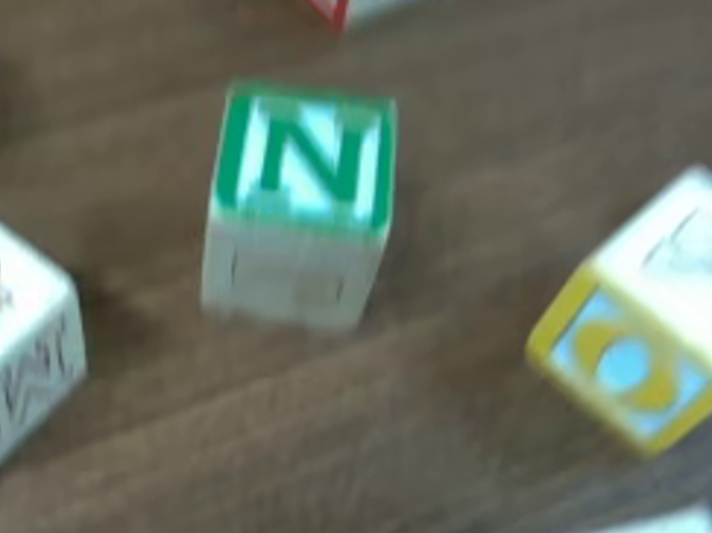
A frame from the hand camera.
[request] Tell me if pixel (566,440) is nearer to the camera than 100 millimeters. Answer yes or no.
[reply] No.
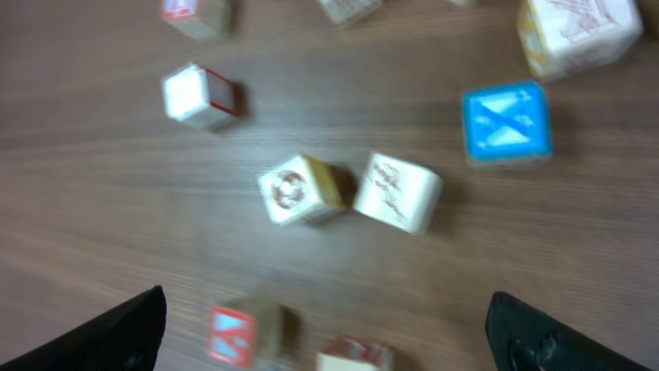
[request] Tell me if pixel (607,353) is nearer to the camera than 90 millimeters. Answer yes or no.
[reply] Yes.
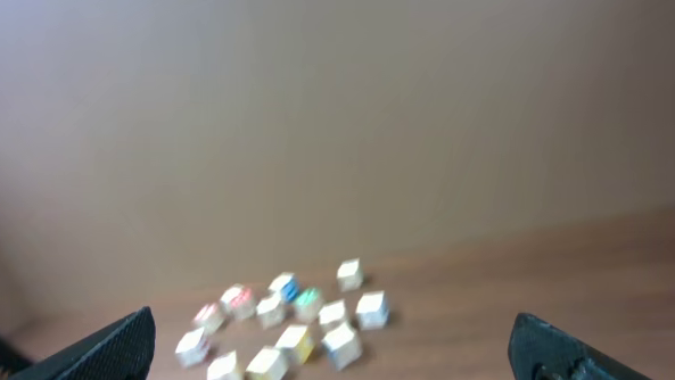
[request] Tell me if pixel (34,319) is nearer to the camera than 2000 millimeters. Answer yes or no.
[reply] Yes.
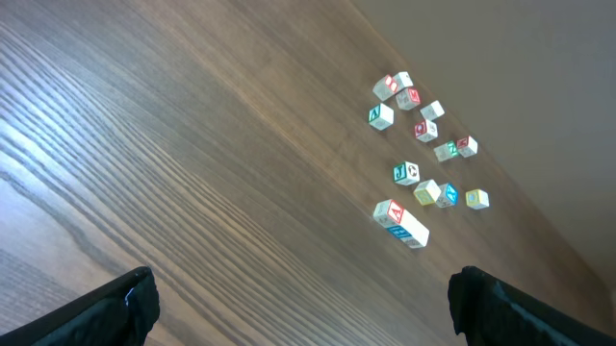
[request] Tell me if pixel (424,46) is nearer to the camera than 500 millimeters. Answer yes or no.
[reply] No.
